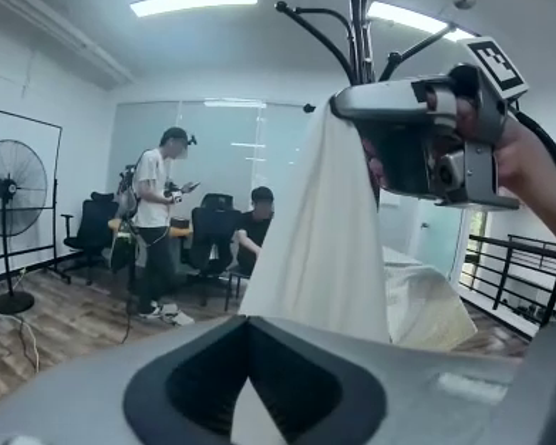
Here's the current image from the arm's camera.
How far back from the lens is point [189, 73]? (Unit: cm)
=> 239.8 cm, roughly.
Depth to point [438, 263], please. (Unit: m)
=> Around 2.813 m.
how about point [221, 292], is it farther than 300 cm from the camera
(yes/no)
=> no
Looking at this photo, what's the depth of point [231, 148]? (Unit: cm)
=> Around 255.7 cm.
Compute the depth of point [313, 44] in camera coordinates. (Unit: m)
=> I'd say 2.380 m.
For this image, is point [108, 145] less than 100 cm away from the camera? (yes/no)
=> no
